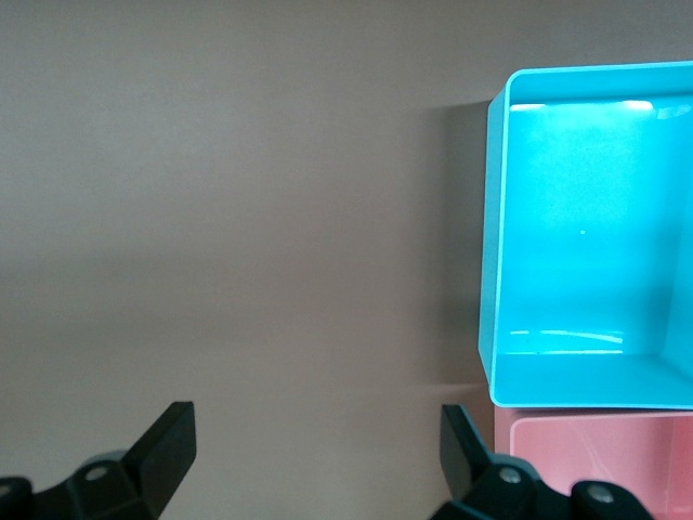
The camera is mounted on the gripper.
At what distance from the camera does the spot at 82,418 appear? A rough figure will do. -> about 57 centimeters
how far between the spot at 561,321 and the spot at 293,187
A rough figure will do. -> about 35 centimeters
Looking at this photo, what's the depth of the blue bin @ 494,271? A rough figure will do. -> about 41 centimeters
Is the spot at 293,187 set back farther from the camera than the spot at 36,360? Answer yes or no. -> no
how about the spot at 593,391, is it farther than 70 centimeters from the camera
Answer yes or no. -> no
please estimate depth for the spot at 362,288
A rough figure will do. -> about 50 centimeters
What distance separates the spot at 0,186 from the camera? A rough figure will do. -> about 50 centimeters
